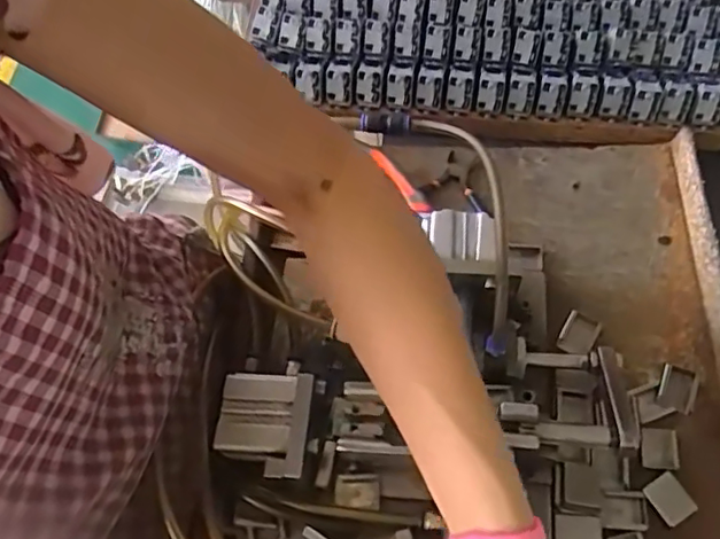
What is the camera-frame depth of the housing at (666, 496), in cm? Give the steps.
Opposite edges: (654, 479), (685, 520)
Physical size parallel to the image plane: about 3.7 cm
Size in pixels = sqrt((685 - 654)^2 + (520 - 479)^2) = 51 px
Focal length: about 640 px
Depth = focal length * physical size / size in pixels = 640 * 3.7 / 51 = 46.4 cm
